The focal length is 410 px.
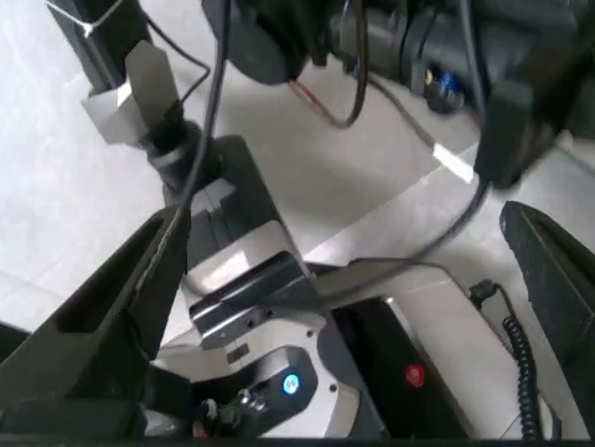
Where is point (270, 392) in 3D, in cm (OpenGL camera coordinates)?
(-3.0, -19.4, -46.7)

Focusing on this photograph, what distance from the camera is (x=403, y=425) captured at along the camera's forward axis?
0.599 meters

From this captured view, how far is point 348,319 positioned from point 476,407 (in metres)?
0.241

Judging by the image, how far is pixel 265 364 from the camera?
48.7 cm

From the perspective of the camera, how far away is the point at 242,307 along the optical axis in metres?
0.529

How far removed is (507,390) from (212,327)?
1.459 ft

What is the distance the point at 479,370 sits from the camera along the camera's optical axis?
62.1cm

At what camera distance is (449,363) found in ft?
2.108

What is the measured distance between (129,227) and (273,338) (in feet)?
0.924

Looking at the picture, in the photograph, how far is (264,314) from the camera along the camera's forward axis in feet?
1.725

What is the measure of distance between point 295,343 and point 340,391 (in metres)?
0.083

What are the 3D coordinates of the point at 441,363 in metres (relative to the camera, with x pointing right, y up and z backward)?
(0.234, -0.226, -0.645)

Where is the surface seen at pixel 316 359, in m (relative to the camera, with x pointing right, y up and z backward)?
(0.023, -0.158, -0.474)

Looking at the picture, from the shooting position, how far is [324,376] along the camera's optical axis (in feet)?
1.501

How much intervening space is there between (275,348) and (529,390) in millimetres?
382

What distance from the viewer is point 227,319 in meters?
0.525

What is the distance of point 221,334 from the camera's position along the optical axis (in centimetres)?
51.6
